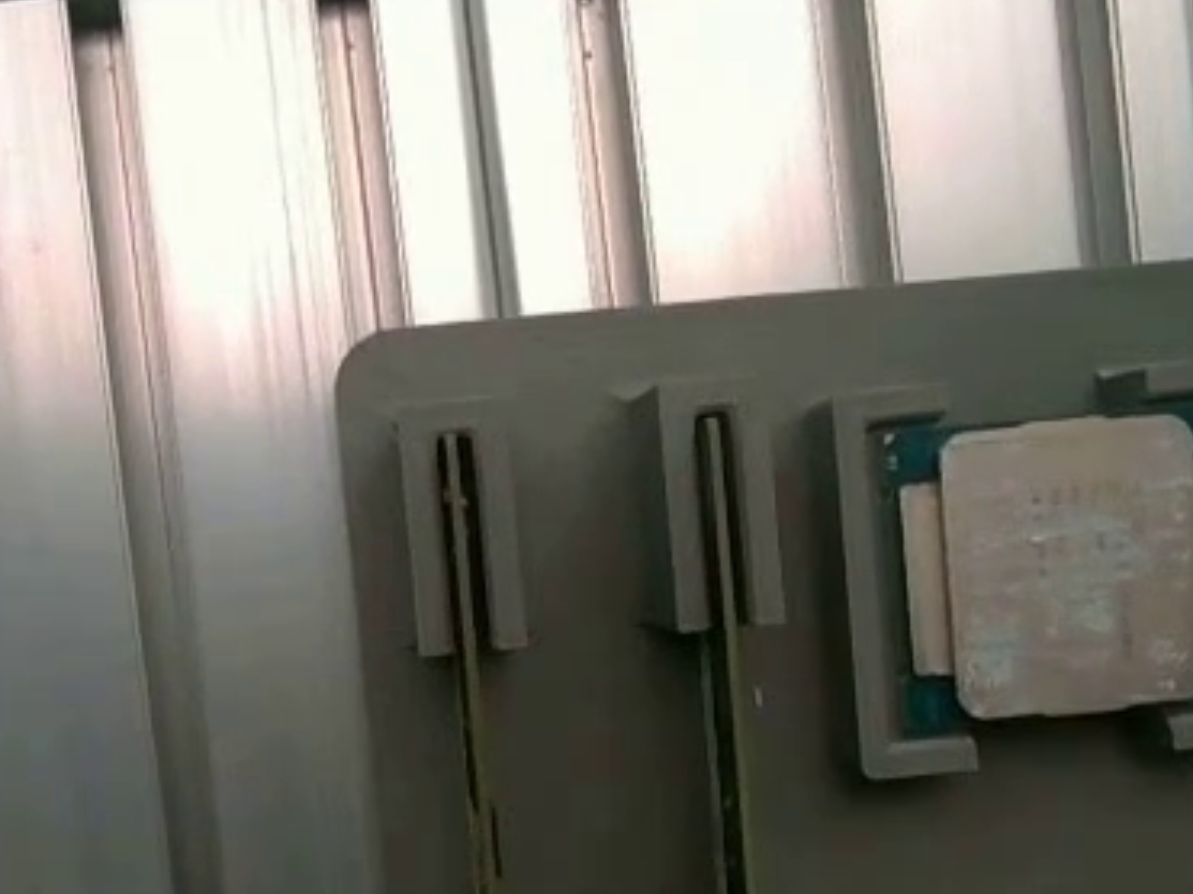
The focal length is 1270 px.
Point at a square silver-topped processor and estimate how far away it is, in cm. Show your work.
Location: (1069, 512)
Endpoints: (1069, 423), (1083, 712)
Span in the image = sqrt((1083 - 1069)**2 + (712 - 423)**2) = 289 px
True span ~ 4.3 cm
Depth = focal length * true span / span in the image = 1270 * 4.3 / 289 = 18.9 cm
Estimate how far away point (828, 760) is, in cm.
19.9
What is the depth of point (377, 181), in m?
0.207
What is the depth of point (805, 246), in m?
0.205
